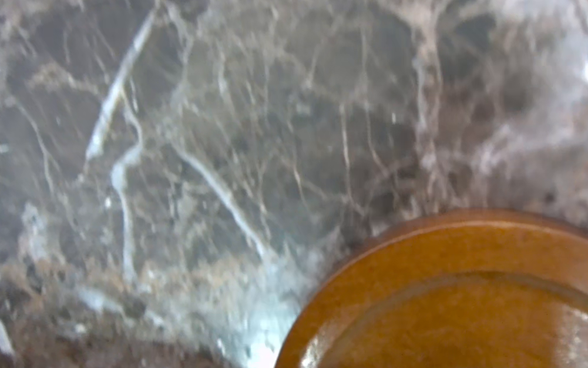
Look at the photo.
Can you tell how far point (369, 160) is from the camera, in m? About 0.095 metres.
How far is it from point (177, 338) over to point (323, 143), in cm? Around 7.1 centimetres, point to point.
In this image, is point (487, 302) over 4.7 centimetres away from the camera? Yes
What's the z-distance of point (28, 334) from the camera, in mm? 146 millimetres, roughly.
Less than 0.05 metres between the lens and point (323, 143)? No
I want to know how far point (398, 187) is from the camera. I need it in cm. Looks like 9.4 centimetres.
